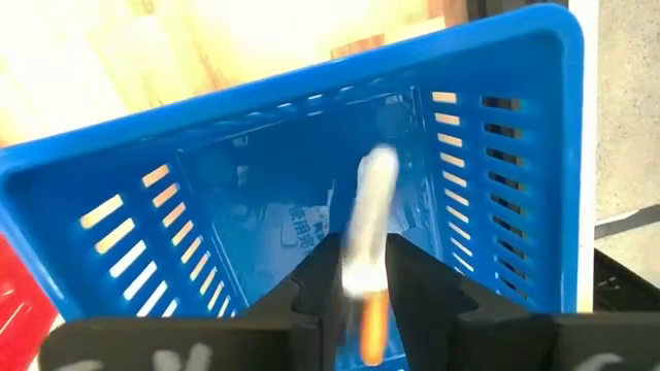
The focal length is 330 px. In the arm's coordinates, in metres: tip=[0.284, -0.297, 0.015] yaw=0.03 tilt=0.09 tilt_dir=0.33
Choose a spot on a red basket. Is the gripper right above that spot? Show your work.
Red basket: at (28, 312)
Where the gripper would land: (354, 218)
Error right in the picture ≈ -0.099 m
Error up in the picture ≈ -0.013 m
Picture right, in the arm's axes = (cos(yaw), sin(yaw)) = (cos(0.03), sin(0.03)) = (1.000, 0.030)
Picture up, in the arm's axes = (-sin(yaw), cos(yaw)) = (-0.030, 1.000)
Move = error right × picture right + error up × picture up = -0.099 × (1.000, 0.030) + (-0.013) × (-0.030, 1.000) = (-0.099, -0.016) m
Goal = tip + move = (0.284, -0.297) + (-0.099, -0.016) = (0.185, -0.313) m
Length of the move = √((-0.099)² + (-0.016)²) = 0.100 m
Lined up (within 0.02 m)? 0.100 ≥ 0.02, so no
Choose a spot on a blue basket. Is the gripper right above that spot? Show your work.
Blue basket: at (170, 204)
Where the gripper would land: (354, 218)
Error right in the picture ≈ -0.062 m
Error up in the picture ≈ 0.012 m
Picture right, in the arm's axes = (cos(yaw), sin(yaw)) = (cos(0.03), sin(0.03)) = (1.000, 0.030)
Picture up, in the arm's axes = (-sin(yaw), cos(yaw)) = (-0.030, 1.000)
Move = error right × picture right + error up × picture up = -0.062 × (1.000, 0.030) + 0.012 × (-0.030, 1.000) = (-0.062, 0.010) m
Goal = tip + move = (0.284, -0.297) + (-0.062, 0.010) = (0.222, -0.287) m
Length of the move = √((-0.062)² + 0.010²) = 0.063 m
Lined up (within 0.02 m)? 0.063 ≥ 0.02, so no
